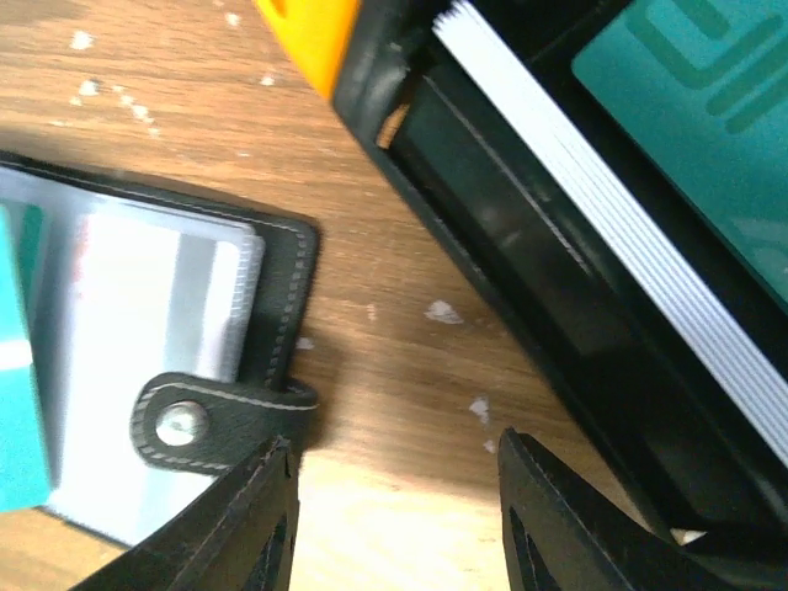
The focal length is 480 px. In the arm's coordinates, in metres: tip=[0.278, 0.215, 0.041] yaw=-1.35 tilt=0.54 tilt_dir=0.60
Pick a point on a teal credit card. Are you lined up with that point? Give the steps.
Teal credit card: at (22, 452)
Spot straight below the gripper: (423, 428)
Gap right in the image ≈ -0.111 m
Gap up in the image ≈ -0.008 m
Image right, in the arm's axes = (cos(yaw), sin(yaw)) = (cos(-1.35), sin(-1.35)) = (0.219, -0.976)
Image up, in the arm's axes = (-sin(yaw), cos(yaw)) = (0.976, 0.219)
Move = gap right × image right + gap up × image up = -0.111 × (0.219, -0.976) + (-0.008) × (0.976, 0.219) = (-0.032, 0.107) m
Target = tip + move = (0.278, 0.215) + (-0.032, 0.107) = (0.246, 0.322) m
Length of the move = √((-0.032)² + 0.107²) = 0.112 m
Lined up (within 0.02 m)? 0.112 ≥ 0.02, so no
